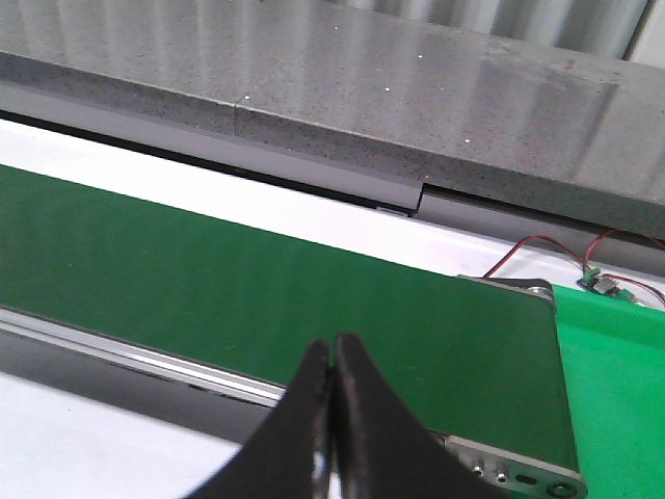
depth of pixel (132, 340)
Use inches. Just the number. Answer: 12.9
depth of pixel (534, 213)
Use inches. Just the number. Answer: 22.7
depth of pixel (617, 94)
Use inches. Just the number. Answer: 32.0
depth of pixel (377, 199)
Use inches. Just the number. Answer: 24.2
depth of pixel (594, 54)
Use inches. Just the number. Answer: 41.7
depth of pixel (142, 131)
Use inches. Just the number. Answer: 24.8
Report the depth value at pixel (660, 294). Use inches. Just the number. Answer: 20.5
